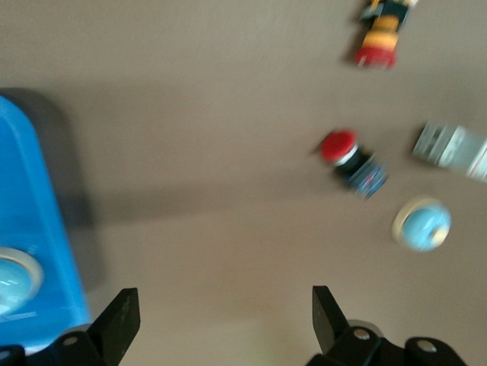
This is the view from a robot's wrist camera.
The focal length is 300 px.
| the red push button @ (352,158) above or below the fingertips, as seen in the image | above |
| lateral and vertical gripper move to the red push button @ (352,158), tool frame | right: 12.5 centimetres and up: 6.9 centimetres |
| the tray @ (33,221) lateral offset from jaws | left: 19.1 centimetres |
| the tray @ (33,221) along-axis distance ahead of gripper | 12.0 centimetres |
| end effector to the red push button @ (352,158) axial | 15.2 centimetres |
